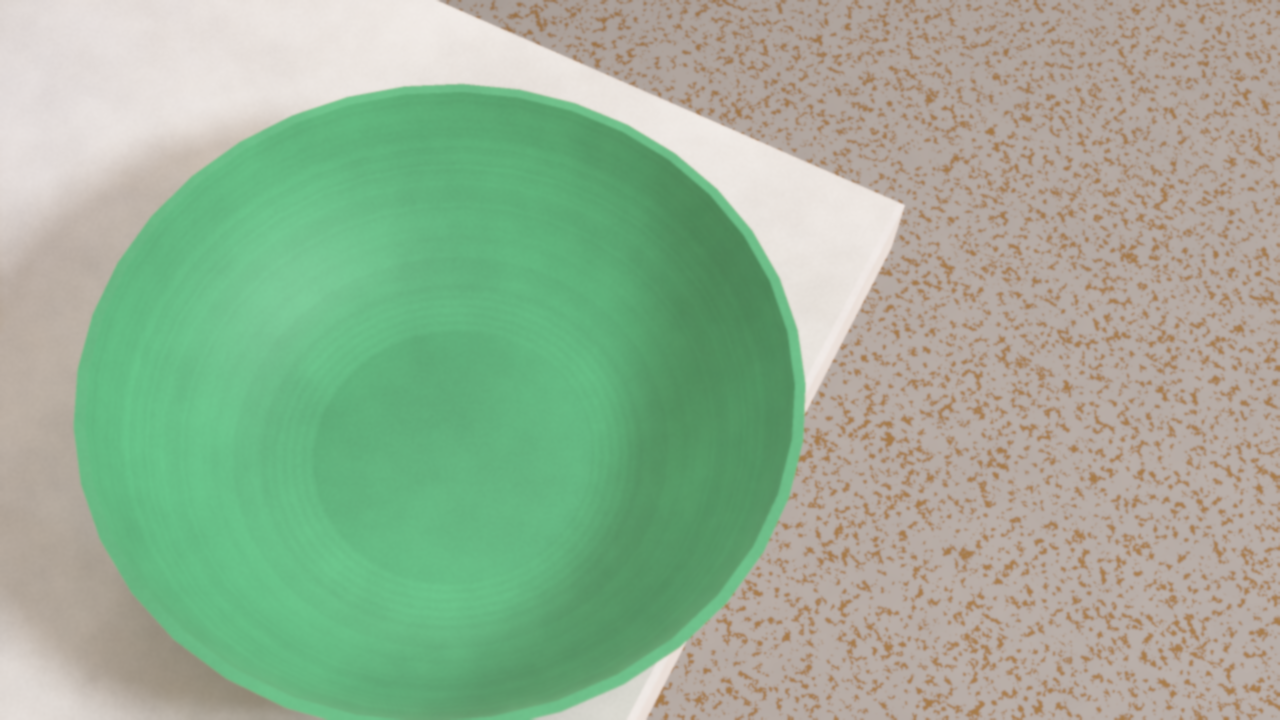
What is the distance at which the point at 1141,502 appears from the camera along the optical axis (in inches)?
58.03

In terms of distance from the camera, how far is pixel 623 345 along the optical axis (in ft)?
1.720

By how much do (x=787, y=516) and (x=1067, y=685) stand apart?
0.259m

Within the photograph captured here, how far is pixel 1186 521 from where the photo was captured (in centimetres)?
146.7

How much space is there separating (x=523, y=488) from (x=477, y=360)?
0.145 feet

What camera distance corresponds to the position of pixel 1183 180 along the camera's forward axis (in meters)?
1.631

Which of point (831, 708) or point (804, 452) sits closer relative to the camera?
point (831, 708)

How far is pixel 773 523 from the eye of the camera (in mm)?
454

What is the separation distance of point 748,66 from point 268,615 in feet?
4.155

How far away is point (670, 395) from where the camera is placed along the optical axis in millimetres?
513

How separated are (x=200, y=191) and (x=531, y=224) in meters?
0.098

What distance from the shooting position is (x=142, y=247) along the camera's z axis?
1.592 ft

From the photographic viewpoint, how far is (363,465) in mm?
509

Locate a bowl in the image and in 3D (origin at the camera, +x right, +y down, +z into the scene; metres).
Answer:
[439, 406], at (-0.059, 0.014, 0.518)

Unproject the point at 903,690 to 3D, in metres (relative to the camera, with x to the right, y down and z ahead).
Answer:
(0.208, 0.261, 1.388)

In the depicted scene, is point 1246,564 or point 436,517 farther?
point 1246,564

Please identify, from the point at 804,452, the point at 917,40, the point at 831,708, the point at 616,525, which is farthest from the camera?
the point at 917,40

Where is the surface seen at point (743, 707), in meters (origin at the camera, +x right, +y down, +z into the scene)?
(0.081, 0.272, 1.376)
